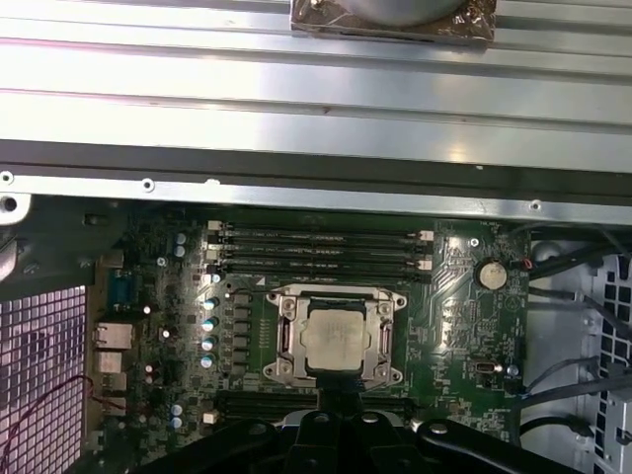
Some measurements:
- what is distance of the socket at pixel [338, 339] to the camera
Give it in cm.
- Around 28.3 cm.
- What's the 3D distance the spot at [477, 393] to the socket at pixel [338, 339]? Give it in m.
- Around 0.116 m.
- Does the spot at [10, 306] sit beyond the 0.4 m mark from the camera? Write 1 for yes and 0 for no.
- 0
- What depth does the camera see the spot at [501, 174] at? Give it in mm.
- Around 140 mm.
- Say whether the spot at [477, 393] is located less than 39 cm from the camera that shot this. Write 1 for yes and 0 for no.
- 1
